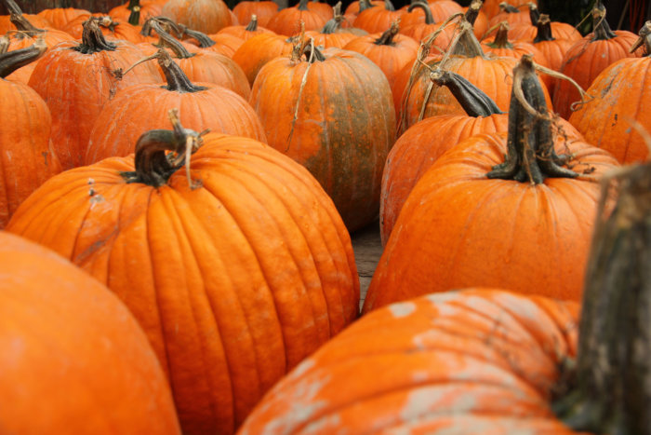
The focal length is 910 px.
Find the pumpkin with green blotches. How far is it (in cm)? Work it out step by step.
Pixel: (331, 123)
Endpoints: (251, 39), (378, 210)
Span in pixels = √((378 − 251)² + (210 − 39)²) = 213 px
Physical span ≈ 37.3 cm
Depth = focal length × physical span ÷ span in pixels = 910 × 37.3 ÷ 213 = 159.4 cm
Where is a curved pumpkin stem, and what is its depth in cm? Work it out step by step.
Pixel: (529, 133)
Endpoints: (524, 55), (533, 183)
Span in pixels = √((533 − 524)² + (183 − 55)²) = 128 px
Physical span ≈ 14.5 cm
Depth = focal length × physical span ÷ span in pixels = 910 × 14.5 ÷ 128 = 103.1 cm
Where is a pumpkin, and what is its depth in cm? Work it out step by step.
Pixel: (498, 211)
Endpoints: (364, 310), (589, 144)
Span in pixels = √((589 − 364)² + (310 − 144)²) = 280 px
Physical span ≈ 31.8 cm
Depth = focal length × physical span ÷ span in pixels = 910 × 31.8 ÷ 280 = 103.3 cm
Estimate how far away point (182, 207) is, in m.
1.035
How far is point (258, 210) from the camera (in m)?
1.060
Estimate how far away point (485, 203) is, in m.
1.033
